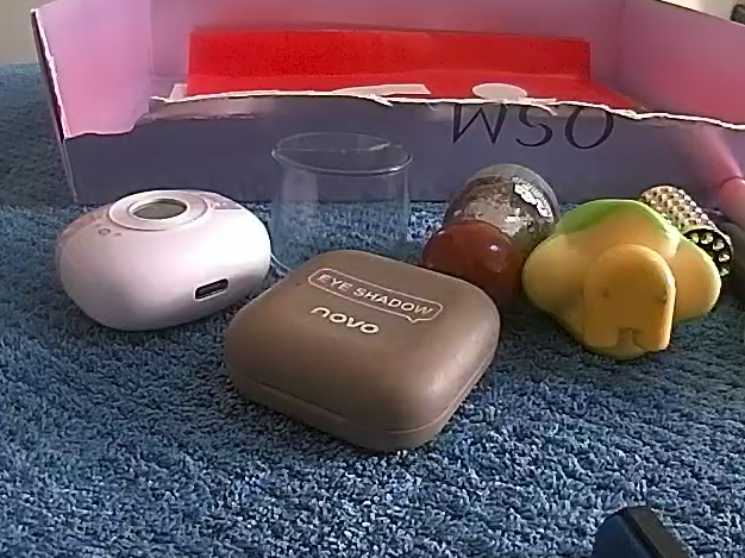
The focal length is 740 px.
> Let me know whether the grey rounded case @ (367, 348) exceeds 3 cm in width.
Yes.
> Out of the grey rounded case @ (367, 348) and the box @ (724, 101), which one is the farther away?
The box is further away.
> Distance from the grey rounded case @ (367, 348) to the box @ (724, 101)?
307 mm
